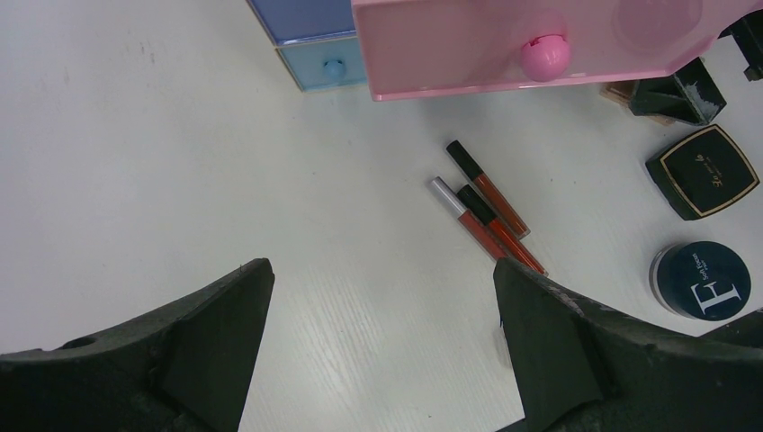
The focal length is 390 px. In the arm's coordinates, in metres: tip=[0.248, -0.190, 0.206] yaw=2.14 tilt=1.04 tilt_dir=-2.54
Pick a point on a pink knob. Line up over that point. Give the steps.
Pink knob: pixel (547, 49)
Going straight down, the gripper lands at: (396, 274)
Error right in the picture ≈ 0.063 m
Error up in the picture ≈ 0.081 m
Picture right, in the arm's axes = (cos(yaw), sin(yaw)) = (cos(2.14), sin(2.14)) = (-0.539, 0.842)
Picture up, in the arm's axes = (-sin(yaw), cos(yaw)) = (-0.842, -0.539)
Move = error right × picture right + error up × picture up = 0.063 × (-0.539, 0.842) + 0.081 × (-0.842, -0.539) = (-0.102, 0.009) m
Target = tip + move = (0.248, -0.190) + (-0.102, 0.009) = (0.146, -0.181) m
Distance to move = √((-0.102)² + 0.009²) = 0.102 m
Lined up before moving (within 0.02 m)? 0.102 ≥ 0.02, so no
